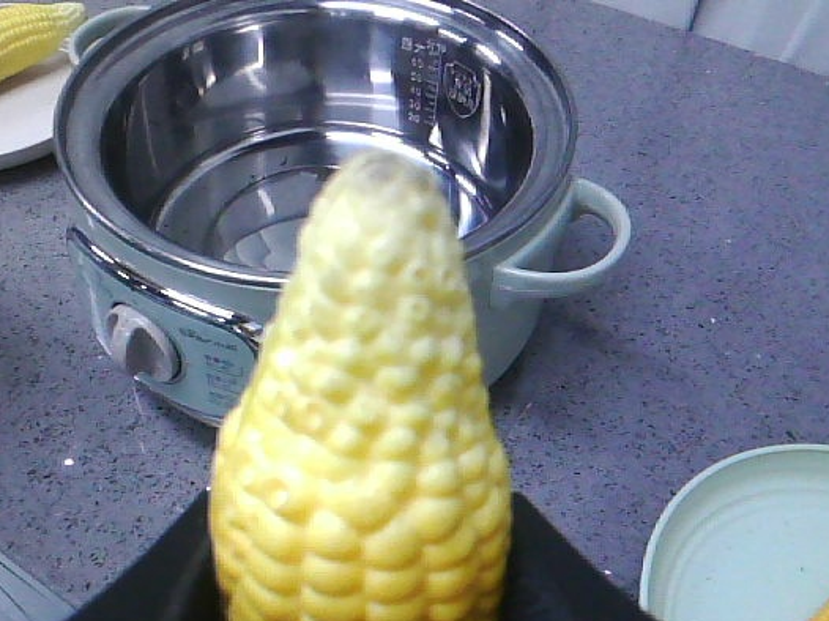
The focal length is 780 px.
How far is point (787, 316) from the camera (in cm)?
44.7
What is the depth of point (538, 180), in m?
0.336
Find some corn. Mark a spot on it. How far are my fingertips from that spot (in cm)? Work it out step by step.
Where the fingertips would meet: pixel (363, 547), depth ≈ 12.0 cm
Corn: pixel (360, 473), depth ≈ 8.7 cm
Ahead = object depth − fingertip depth = 8.7 − 12.0 = -3.3 cm
Right of the fingertips ≈ 0.0 cm
Down from the fingertips ≈ -1.7 cm
Straight-line distance = √(ahead² + right² + down²) = √((-3.3)² + 0.0² + (-1.7)²) = 3.7 cm
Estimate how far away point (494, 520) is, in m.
0.095
